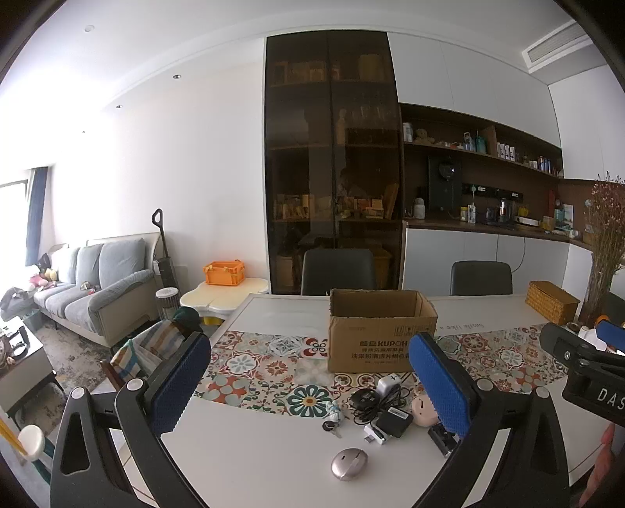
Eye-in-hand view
Question: Does the spot at pixel (408, 169) fall at a range of less than 3 ft from the camera?
Answer: No

Question: The spot at pixel (418, 262) further away than the spot at pixel (147, 208)?
Answer: No

Question: How far back from the lens is the spot at pixel (318, 138), in feet? A rough figure will do.
Answer: About 4 ft from the camera.

Question: How far are the spot at pixel (225, 393) and the spot at pixel (252, 106) from each other, in feet? A rough figure will do.
Answer: roughly 6 ft

Question: what depth is the spot at pixel (252, 106) at
(Unit: feet) A rough figure will do.
Answer: Roughly 5 ft from the viewpoint.

Question: Distance of the spot at pixel (318, 138) relative to the spot at pixel (408, 169), in feet? A rough figure will do.
Answer: 2 ft

Question: What distance separates the spot at pixel (147, 208) from the spot at pixel (418, 262), in feet? A rough figure will do.
Answer: roughly 8 ft

